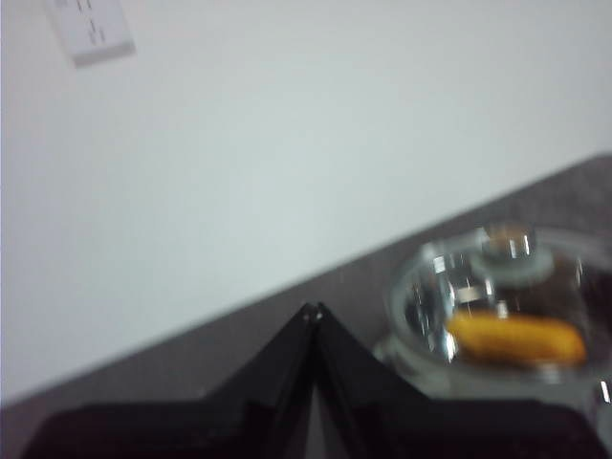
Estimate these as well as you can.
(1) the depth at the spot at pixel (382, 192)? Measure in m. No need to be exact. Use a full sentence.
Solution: The range from the camera to the spot at pixel (382, 192) is 0.85 metres.
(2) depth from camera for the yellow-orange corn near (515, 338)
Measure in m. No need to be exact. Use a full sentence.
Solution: The depth of the yellow-orange corn near (515, 338) is 0.44 metres.
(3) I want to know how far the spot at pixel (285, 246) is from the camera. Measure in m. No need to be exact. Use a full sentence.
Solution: The spot at pixel (285, 246) sits 0.81 metres from the camera.
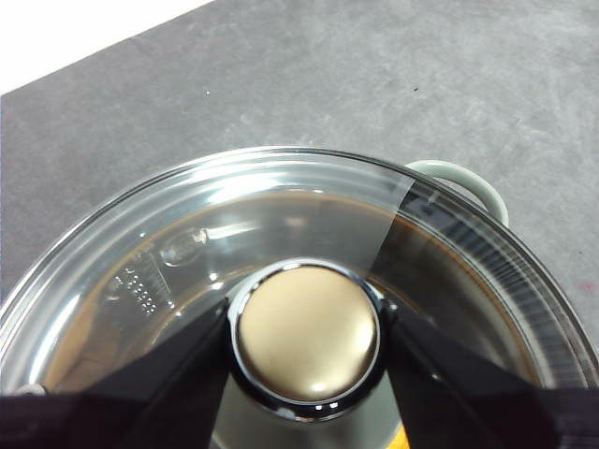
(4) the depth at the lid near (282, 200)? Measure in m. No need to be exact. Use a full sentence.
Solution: The range from the camera to the lid near (282, 200) is 0.23 metres.
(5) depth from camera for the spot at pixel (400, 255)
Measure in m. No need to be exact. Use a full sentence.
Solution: The depth of the spot at pixel (400, 255) is 0.23 metres.
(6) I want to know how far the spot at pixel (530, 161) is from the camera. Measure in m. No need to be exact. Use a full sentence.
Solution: The spot at pixel (530, 161) sits 0.42 metres from the camera.
